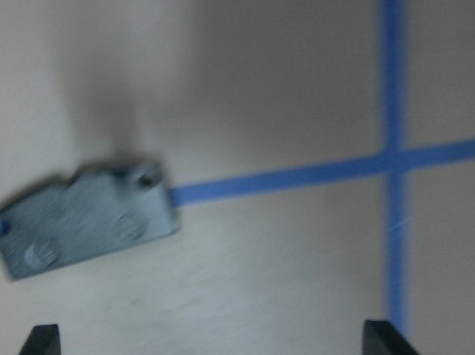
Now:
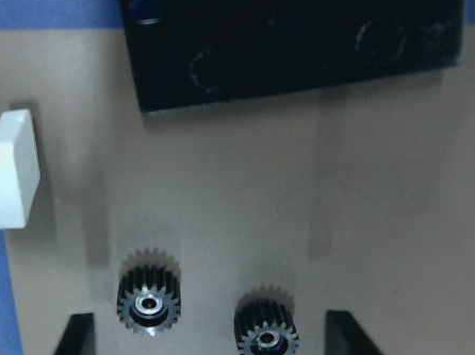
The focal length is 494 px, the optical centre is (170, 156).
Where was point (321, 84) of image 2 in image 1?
[103, 252]
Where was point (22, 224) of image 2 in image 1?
out of view
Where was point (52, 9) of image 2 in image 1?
out of view
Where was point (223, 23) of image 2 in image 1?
[41, 230]
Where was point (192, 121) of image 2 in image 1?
[48, 277]
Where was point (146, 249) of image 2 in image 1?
hidden
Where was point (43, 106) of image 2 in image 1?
out of view
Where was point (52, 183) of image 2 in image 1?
out of view
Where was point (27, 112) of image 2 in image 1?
out of view
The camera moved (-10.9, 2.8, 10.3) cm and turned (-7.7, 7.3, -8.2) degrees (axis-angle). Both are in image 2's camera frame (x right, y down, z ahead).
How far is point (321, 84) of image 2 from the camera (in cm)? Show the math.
Match in image 1: (103, 252)
Lens distortion: small
Corrected for the turn = (103, 252) rotated by (7.7, -7.3, 8.2) degrees = (31, 171)
Parallax in x = 31 − 321 = -290 px
Pixels from centre = 31 − 170 = -139 px
Depth = (focal length × move right − pixels from centre × move ahead) ÷ parallax = (494 × (-10.9) − (-139) × 10.3) ÷ (-290) = (-5384.6 − (-1431.7)) ÷ (-290) = -3952.9 ÷ (-290) = 13.6 cm
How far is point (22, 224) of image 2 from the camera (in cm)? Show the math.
Match in image 1: out of view, so can't triangulate
Depth by eye ≈ 13.5 cm
